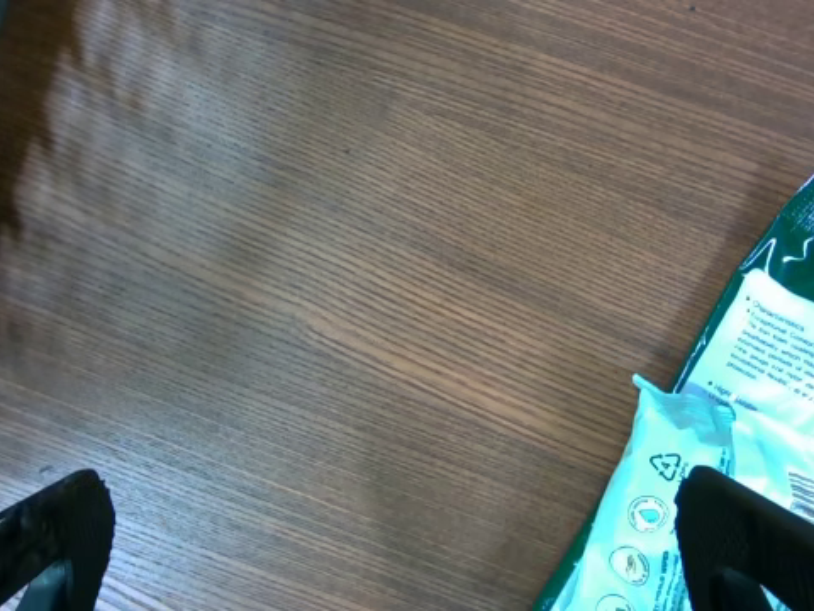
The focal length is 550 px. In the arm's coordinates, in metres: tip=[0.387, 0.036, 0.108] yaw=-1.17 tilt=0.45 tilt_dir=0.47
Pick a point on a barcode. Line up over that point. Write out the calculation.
Barcode: pixel (809, 499)
Spot straight below the gripper: (407, 392)
Gap right in the picture ≈ 0.135 m
Gap up in the picture ≈ -0.030 m
Picture right, in the arm's axes = (cos(yaw), sin(yaw)) = (cos(-1.17), sin(-1.17)) = (0.390, -0.921)
Picture up, in the arm's axes = (-sin(yaw), cos(yaw)) = (0.921, 0.390)
Move = gap right * picture right + gap up * picture up = 0.135 * (0.390, -0.921) + (-0.030) * (0.921, 0.390) = (0.025, -0.136) m
New position = tip + move = (0.387, 0.036) + (0.025, -0.136) = (0.412, -0.100) m
Length of the move = sqrt(0.025^2 + (-0.136)^2) = 0.138 m
Lined up before moving (within 0.02 m)? 0.138 >= 0.02, so no
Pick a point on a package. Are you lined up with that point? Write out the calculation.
Package: pixel (689, 433)
Spot straight below the gripper: (407, 392)
Gap right in the picture ≈ 0.094 m
Gap up in the picture ≈ -0.007 m
Picture right, in the arm's axes = (cos(yaw), sin(yaw)) = (cos(-1.17), sin(-1.17)) = (0.390, -0.921)
Picture up, in the arm's axes = (-sin(yaw), cos(yaw)) = (0.921, 0.390)
Move = gap right * picture right + gap up * picture up = 0.094 * (0.390, -0.921) + (-0.007) * (0.921, 0.390) = (0.030, -0.089) m
New position = tip + move = (0.387, 0.036) + (0.030, -0.089) = (0.417, -0.053) m
Length of the move = sqrt(0.030^2 + (-0.089)^2) = 0.094 m
Lined up (within 0.02 m)? 0.094 >= 0.02, so no
